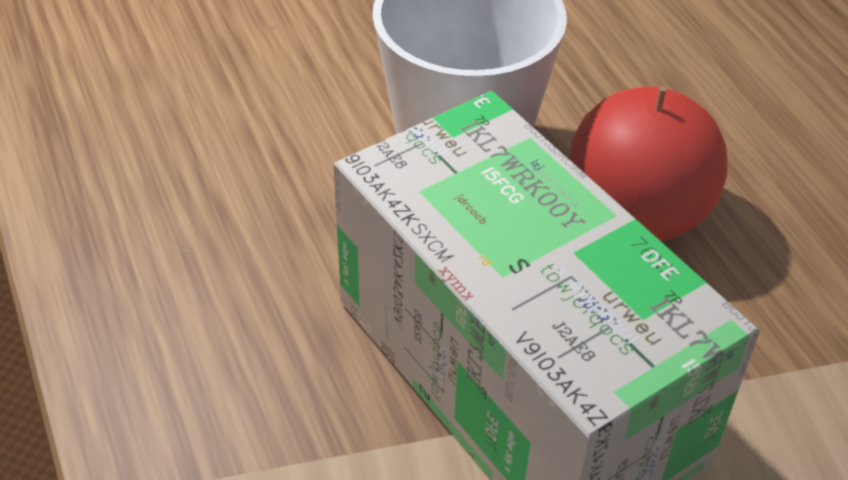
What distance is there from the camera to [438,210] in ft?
1.266

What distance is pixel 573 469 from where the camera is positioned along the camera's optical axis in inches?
13.61

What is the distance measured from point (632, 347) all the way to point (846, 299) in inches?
5.99

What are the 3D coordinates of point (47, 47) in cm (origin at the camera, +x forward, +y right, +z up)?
(55.7, -17.5, 8.9)

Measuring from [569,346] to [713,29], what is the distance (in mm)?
278

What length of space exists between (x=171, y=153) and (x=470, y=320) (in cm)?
20.2

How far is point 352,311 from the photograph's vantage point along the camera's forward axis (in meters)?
0.448

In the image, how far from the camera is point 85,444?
41.2 centimetres

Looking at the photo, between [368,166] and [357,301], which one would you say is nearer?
[368,166]

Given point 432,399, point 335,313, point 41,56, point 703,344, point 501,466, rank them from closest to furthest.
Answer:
point 703,344
point 501,466
point 432,399
point 335,313
point 41,56

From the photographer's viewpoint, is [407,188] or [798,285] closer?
[407,188]

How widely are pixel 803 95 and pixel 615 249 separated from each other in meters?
0.213

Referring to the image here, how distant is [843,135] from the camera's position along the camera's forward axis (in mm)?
526

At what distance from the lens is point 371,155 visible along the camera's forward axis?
403 mm

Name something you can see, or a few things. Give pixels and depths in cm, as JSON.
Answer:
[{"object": "box", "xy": [533, 304], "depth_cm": 36.0}]

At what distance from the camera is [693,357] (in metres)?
0.348

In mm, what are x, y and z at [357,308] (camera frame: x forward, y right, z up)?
(442, -25, -25)

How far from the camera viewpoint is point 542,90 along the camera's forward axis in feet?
1.521
